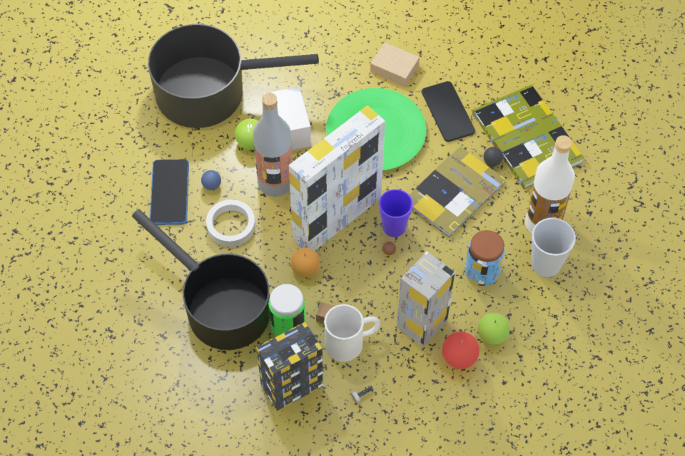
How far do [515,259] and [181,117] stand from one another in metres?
0.779

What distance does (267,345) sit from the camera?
2.530 meters

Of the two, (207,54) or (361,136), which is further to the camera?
(207,54)

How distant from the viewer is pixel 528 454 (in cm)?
260.9

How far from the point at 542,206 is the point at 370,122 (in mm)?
397

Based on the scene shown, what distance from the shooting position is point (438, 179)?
2.905 meters

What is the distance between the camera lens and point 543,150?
2.939m

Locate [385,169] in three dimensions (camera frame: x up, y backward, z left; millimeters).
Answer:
(125, -2916, -92)

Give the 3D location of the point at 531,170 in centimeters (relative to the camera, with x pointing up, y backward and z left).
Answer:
(12.2, -291.3, -40.1)

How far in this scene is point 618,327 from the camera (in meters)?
2.746

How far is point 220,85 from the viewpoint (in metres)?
3.040

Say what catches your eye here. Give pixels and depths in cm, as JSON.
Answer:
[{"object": "phone", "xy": [169, 192], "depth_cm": 289.3}, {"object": "box", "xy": [290, 365], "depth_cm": 251.3}]

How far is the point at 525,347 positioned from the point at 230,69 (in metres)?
0.919

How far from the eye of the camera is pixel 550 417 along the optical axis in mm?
2647

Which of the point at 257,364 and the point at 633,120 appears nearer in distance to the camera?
the point at 257,364

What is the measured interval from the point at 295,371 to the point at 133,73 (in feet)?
2.905

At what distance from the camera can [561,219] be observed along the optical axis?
273.9 centimetres

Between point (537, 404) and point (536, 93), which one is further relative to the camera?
point (536, 93)
